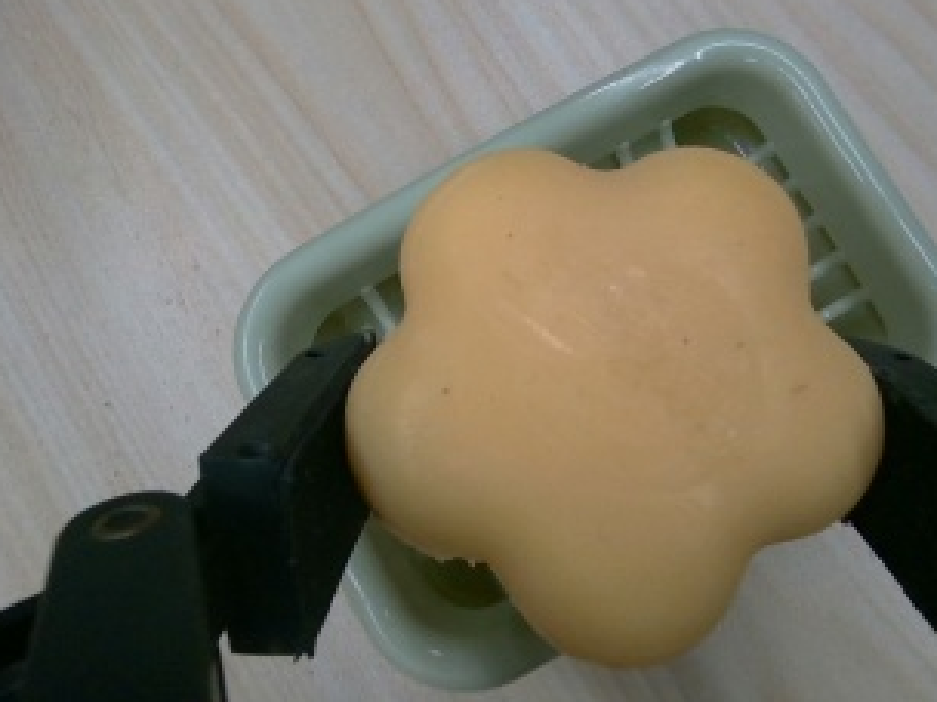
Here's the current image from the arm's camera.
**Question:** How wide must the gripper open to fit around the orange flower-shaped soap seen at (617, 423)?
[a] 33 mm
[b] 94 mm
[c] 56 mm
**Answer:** [c]

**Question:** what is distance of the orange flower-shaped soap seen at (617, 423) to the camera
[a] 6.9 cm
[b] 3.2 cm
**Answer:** [a]

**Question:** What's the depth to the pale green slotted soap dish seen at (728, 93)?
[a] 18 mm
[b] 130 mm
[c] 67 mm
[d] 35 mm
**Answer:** [b]

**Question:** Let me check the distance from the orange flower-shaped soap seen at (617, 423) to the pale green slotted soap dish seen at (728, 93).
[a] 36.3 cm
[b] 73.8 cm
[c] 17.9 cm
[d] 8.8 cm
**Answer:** [d]

